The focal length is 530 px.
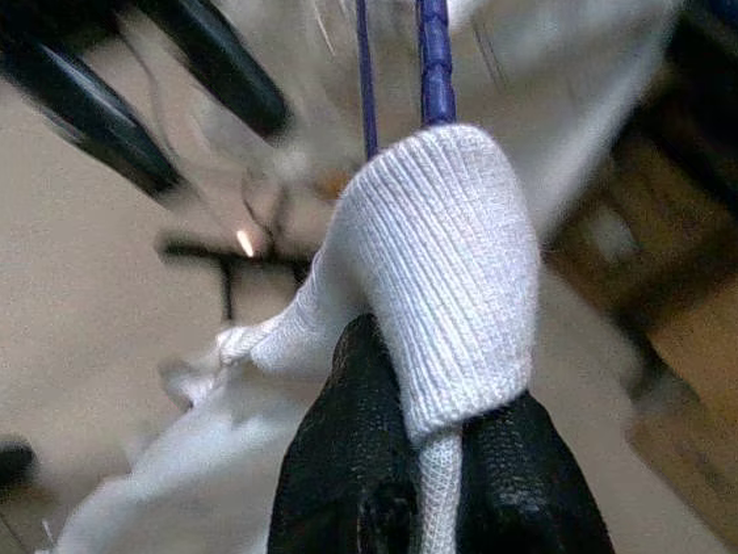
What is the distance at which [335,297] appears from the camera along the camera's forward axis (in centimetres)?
8.9

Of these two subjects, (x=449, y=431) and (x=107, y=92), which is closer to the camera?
(x=449, y=431)

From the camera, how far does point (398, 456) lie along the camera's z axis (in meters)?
0.060

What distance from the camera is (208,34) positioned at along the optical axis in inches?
7.27

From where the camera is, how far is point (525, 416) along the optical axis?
6.5cm

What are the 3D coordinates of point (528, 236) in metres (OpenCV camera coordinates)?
(0.022, -0.006, 0.072)

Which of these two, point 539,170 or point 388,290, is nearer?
point 388,290

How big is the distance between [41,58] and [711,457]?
4.015 feet

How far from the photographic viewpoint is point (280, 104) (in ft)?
0.652

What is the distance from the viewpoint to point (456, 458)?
6.3 centimetres

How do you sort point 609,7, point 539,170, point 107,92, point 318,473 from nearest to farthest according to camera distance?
point 318,473 → point 107,92 → point 609,7 → point 539,170

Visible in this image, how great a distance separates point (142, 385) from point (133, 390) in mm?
16

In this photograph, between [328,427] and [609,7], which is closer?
[328,427]

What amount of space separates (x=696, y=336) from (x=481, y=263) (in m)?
1.081

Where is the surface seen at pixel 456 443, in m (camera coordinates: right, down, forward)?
(0.010, 0.020, 0.063)

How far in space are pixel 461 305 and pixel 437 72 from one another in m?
0.046

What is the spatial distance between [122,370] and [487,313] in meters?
0.952

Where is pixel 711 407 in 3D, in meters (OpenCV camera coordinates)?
(0.645, 0.246, 0.983)

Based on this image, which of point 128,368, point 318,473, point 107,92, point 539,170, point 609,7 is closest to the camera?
point 318,473

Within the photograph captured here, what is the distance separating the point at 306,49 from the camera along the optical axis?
1.730 ft

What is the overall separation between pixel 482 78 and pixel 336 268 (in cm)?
47.9

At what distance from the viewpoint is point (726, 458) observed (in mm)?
997

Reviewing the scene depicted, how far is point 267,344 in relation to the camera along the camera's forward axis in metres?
0.115
